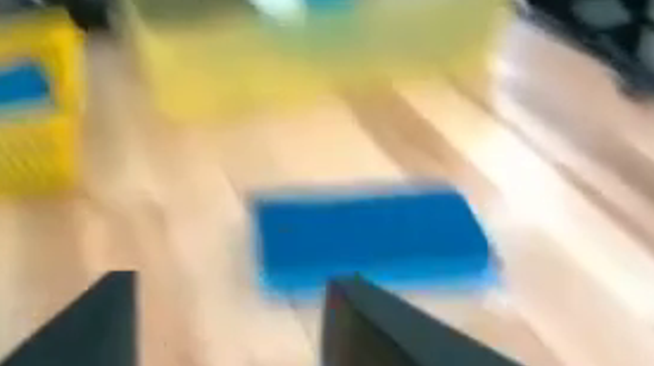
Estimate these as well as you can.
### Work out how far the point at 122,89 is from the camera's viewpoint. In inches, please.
22.2

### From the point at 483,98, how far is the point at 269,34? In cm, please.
14.8

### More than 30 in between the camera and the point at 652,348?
no

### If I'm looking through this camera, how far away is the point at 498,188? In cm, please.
43.8

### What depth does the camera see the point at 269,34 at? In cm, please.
48.8

